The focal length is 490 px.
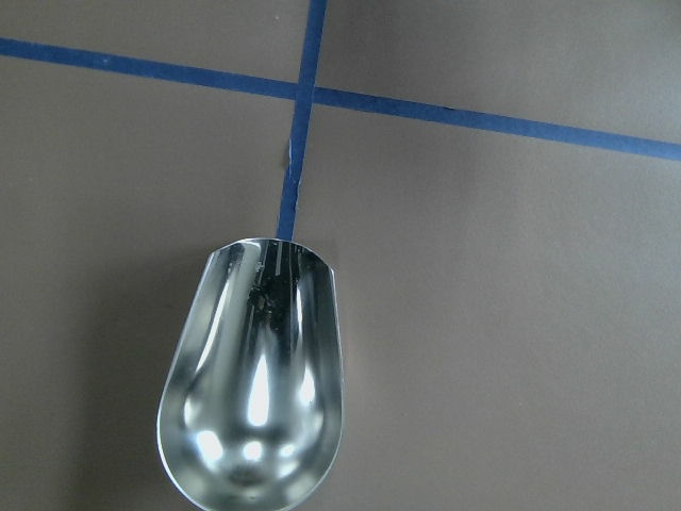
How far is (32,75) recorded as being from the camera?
0.944 ft

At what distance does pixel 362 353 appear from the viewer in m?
0.304

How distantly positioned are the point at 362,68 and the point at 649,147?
189mm

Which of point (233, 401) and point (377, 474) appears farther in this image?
point (377, 474)

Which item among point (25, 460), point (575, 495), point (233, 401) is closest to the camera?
point (233, 401)

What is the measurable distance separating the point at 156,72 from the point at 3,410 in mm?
221

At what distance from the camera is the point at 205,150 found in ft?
0.967

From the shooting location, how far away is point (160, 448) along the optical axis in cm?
25.6

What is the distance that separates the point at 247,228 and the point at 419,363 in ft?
0.443

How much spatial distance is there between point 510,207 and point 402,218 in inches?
2.67

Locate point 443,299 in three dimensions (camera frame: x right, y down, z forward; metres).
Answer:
(0.063, 0.028, 0.306)

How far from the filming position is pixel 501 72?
11.98 inches

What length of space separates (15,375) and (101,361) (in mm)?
51

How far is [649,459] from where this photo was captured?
316mm

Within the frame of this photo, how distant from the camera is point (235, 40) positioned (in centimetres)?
29.4

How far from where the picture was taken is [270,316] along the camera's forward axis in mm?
280

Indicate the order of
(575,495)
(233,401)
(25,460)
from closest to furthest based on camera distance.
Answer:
(233,401) → (25,460) → (575,495)

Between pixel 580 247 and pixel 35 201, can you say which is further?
pixel 580 247

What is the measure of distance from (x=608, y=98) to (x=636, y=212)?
0.074 meters

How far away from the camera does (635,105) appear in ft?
1.018

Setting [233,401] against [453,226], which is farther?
[453,226]

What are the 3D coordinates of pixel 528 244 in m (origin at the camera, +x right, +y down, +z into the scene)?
(0.117, -0.006, 0.308)

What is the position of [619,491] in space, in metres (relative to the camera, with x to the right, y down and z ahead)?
(0.179, 0.153, 0.316)
